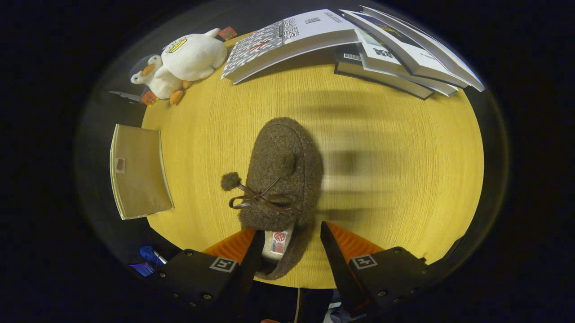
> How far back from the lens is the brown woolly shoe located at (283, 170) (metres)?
Approximately 0.145 m.
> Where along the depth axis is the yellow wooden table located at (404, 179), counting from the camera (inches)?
Its depth is about 6.7 in.
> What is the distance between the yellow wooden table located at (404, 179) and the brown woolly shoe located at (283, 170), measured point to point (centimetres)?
Close to 17.6 cm.
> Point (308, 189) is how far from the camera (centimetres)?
15.2 cm or so.
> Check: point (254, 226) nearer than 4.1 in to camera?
No
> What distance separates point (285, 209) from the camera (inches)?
I'd say 5.4 in.
